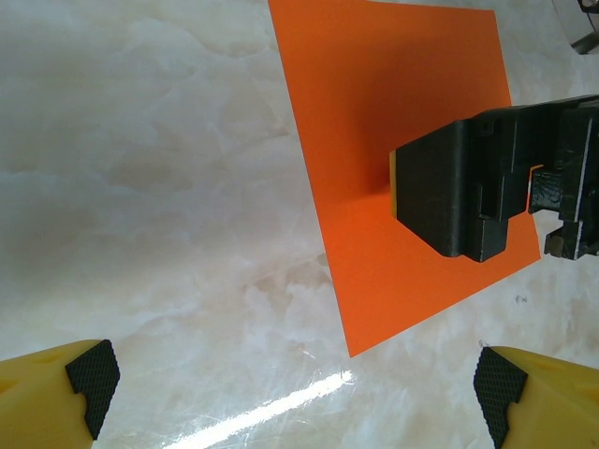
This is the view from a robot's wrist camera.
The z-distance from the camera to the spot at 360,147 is 21 centimeters.
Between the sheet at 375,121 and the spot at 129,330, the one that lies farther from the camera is the sheet at 375,121.
